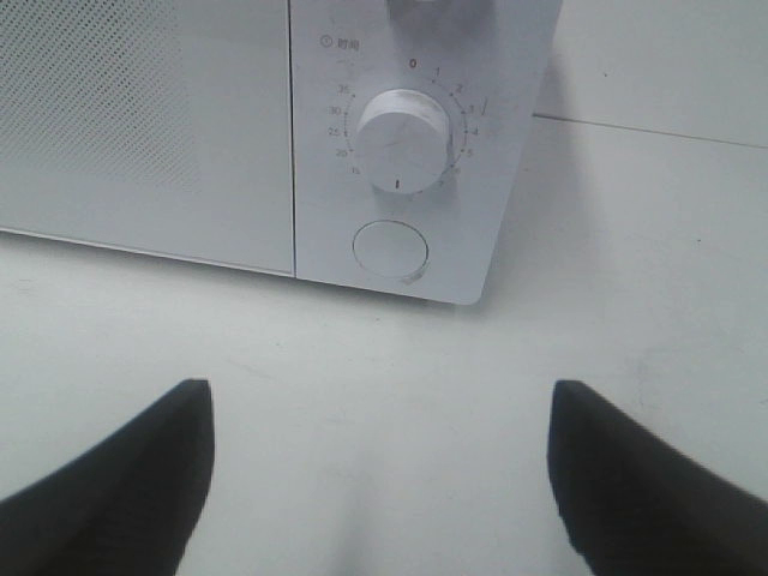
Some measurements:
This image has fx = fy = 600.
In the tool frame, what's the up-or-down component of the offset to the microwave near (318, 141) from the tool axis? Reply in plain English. Just 32 millimetres up.
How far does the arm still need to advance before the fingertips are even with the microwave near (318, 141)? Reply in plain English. Something like 149 millimetres.
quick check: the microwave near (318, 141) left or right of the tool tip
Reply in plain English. Should be left.
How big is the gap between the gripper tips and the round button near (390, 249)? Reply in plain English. 164 millimetres, roughly.
